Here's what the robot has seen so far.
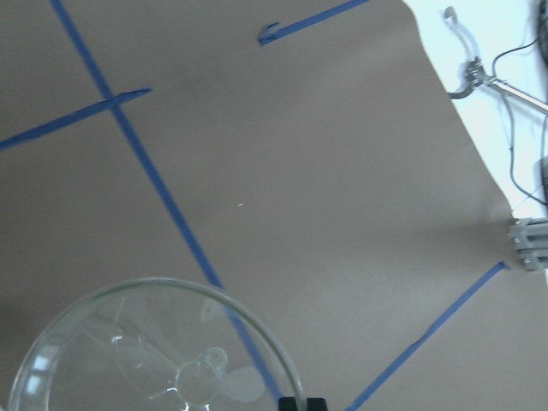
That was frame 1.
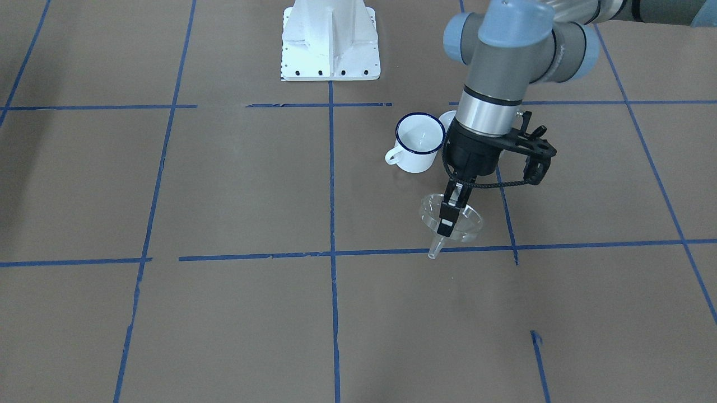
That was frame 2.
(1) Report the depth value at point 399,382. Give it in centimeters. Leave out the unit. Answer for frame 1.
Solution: 46.6
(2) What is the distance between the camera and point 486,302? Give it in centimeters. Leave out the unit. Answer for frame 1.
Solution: 54.8
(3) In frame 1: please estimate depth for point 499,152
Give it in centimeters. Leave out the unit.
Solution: 67.5
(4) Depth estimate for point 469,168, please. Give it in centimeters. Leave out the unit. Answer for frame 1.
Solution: 57.5
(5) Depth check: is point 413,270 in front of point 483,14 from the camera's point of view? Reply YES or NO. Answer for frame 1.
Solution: YES.
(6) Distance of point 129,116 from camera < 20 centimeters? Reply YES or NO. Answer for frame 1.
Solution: NO.
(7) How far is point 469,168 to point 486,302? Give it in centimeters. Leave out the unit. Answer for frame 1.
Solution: 19.1
